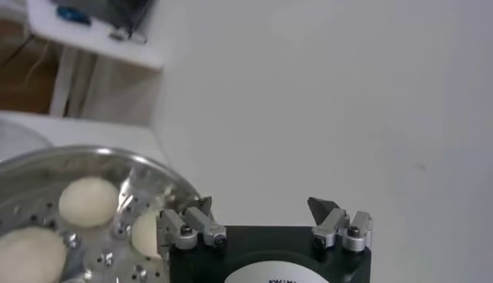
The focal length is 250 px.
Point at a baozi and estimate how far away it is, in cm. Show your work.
Pixel: (88, 201)
Edge pixels: (88, 177), (88, 228)
Size in the image = 228 - 177 = 51 px
True size: about 7.5 cm
Depth = focal length * true size / size in the image = 250 * 7.5 / 51 = 36.8 cm
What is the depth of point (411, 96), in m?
0.350
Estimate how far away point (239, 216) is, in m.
0.581
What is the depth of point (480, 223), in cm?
29.6
